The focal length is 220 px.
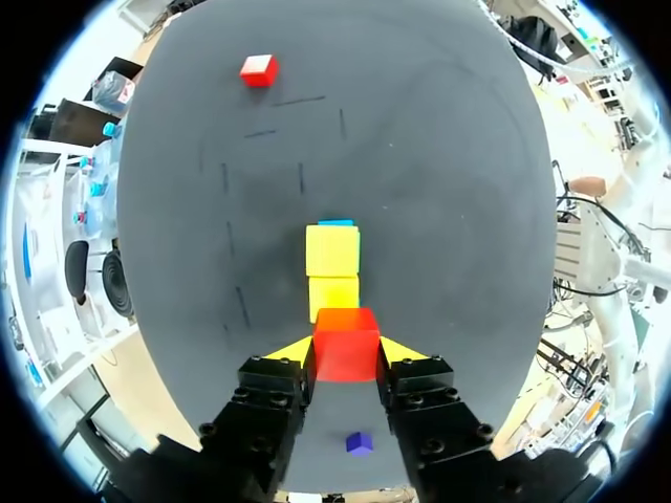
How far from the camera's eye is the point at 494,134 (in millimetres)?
206

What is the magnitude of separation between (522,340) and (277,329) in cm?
37.6

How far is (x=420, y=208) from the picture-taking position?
8.54 inches

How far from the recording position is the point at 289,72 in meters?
0.184

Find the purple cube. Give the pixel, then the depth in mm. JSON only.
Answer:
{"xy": [359, 443], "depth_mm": 245}

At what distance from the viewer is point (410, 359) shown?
0.076 metres

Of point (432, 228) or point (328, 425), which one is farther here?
point (328, 425)

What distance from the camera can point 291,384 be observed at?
64 mm

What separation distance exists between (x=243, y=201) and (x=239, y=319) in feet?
0.429

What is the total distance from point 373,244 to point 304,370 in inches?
6.28

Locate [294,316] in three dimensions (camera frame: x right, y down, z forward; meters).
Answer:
(-0.056, 0.066, 0.228)

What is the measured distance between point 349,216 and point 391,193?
49mm

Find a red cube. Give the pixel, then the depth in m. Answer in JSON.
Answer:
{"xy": [346, 342], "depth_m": 0.097}

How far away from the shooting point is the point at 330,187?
0.209 metres

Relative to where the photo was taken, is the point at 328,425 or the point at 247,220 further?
the point at 328,425

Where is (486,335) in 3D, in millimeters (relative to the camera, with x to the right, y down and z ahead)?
(199, 112, 249)

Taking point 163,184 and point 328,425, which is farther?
point 328,425

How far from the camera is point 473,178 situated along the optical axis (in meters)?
0.214

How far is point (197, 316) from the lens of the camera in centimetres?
22.2
